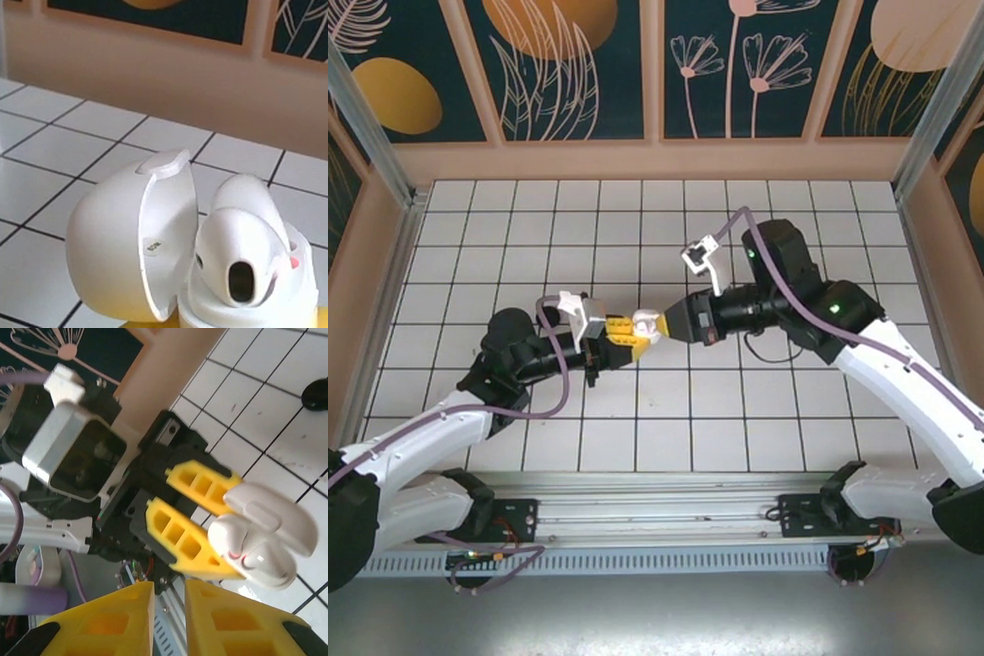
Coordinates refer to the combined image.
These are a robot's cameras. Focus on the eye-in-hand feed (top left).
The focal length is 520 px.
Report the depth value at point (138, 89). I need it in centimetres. Point (138, 89) sits about 81.3 cm away.
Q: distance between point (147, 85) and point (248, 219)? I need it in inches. Approximately 29.2 in.
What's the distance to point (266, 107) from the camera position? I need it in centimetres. About 74.8 cm.
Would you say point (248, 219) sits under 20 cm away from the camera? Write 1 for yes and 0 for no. 1
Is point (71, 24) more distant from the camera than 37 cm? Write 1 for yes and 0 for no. 1
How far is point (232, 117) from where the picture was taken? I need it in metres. It's about 0.773 m away.
